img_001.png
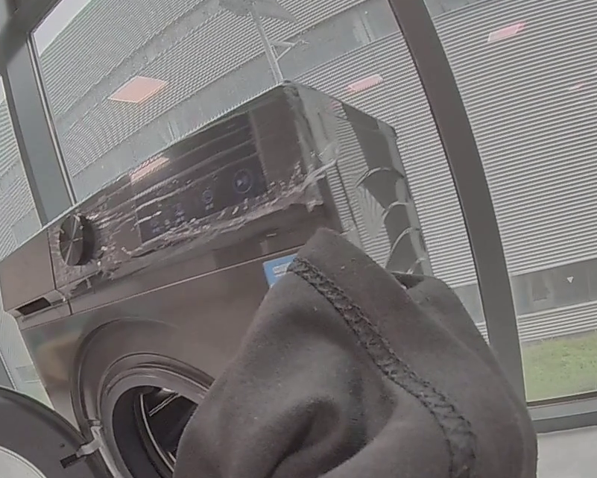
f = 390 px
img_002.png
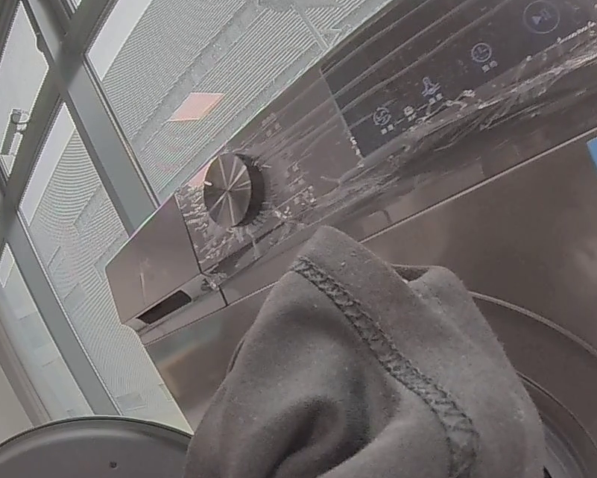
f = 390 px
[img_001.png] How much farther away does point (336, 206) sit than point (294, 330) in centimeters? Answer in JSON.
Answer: {"result_cm": 19.7}
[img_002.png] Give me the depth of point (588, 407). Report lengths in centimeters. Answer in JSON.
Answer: {"result_cm": 21.1}
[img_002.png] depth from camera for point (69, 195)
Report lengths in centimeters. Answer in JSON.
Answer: {"result_cm": 187.1}
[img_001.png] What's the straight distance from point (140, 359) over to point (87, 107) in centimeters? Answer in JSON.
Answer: {"result_cm": 135.6}
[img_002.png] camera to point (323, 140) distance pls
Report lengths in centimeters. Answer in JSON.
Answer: {"result_cm": 26.0}
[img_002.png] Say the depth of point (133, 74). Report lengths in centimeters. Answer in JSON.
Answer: {"result_cm": 144.3}
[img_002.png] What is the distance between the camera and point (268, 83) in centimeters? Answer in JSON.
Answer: {"result_cm": 113.1}
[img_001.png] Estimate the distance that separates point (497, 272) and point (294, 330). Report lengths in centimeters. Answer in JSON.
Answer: {"result_cm": 86.5}
